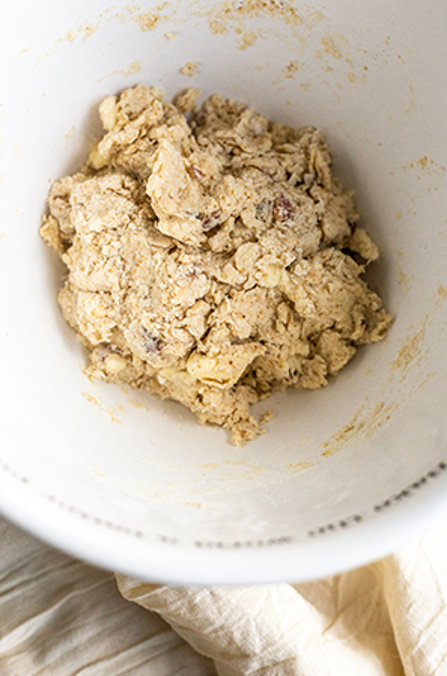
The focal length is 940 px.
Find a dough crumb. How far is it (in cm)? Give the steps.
Pixel: (212, 258)
Edges: (101, 104), (327, 381)
Size in pixels = √((327 − 101)² + (381 − 104)²) = 357 px
Real size ≈ 14.0 cm
Depth = focal length × real size / size in pixels = 940 × 14.0 / 357 = 36.9 cm
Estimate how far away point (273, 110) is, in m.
0.405
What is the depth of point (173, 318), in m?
0.361
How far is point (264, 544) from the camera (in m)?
0.298
